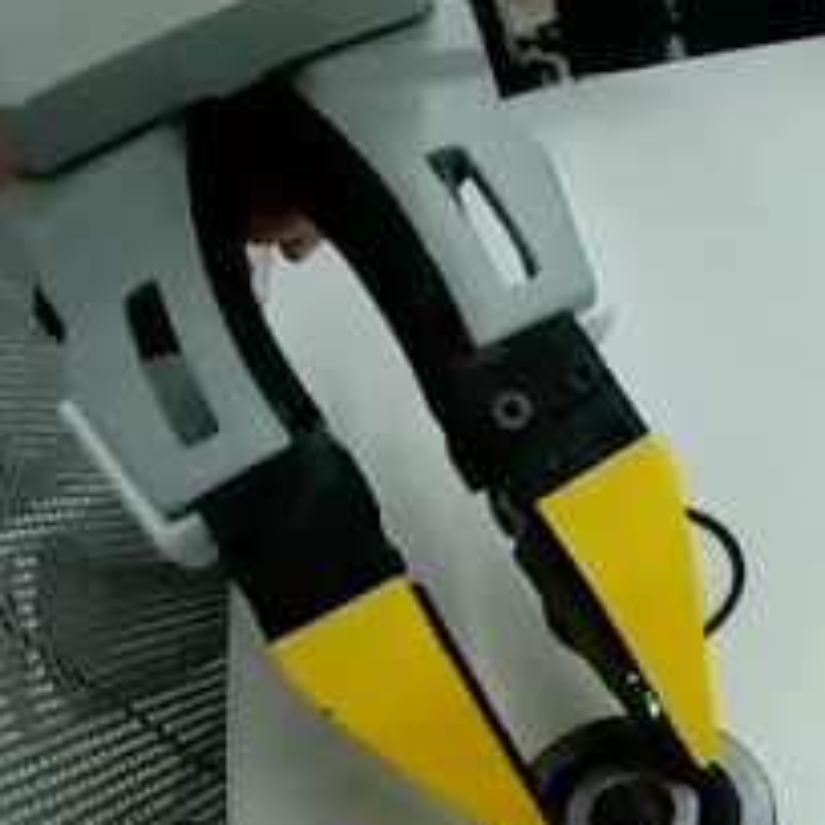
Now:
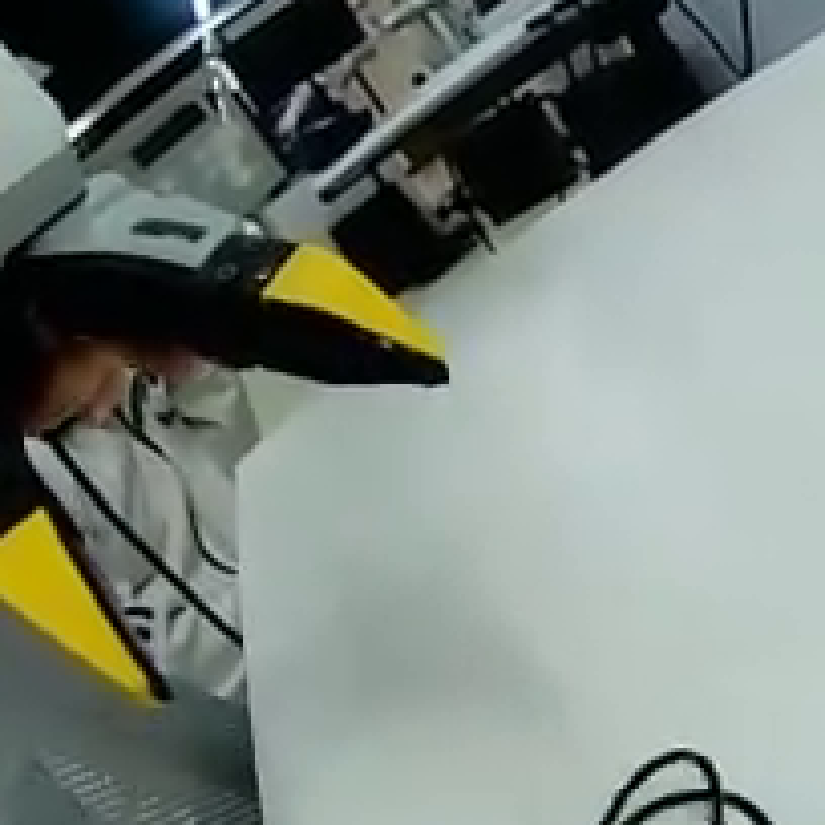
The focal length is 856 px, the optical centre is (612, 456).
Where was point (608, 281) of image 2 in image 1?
[700, 135]
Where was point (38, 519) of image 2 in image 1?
moved
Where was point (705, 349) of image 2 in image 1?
[772, 212]
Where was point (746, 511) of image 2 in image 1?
[771, 332]
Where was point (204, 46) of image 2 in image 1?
out of view
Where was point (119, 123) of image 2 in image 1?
out of view
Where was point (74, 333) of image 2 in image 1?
moved
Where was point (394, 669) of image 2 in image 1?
hidden
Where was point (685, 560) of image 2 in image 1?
[709, 349]
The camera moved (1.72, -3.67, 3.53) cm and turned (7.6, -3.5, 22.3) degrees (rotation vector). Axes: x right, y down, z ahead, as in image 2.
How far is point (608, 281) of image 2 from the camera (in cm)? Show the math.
Same point in image 1: (700, 135)
Lens distortion: too large to triangulate
Estimated depth ~ 39.9 cm
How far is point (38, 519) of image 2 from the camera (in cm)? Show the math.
Same point in image 1: it moved, so can't triangulate
Estimated depth ~ 14.2 cm
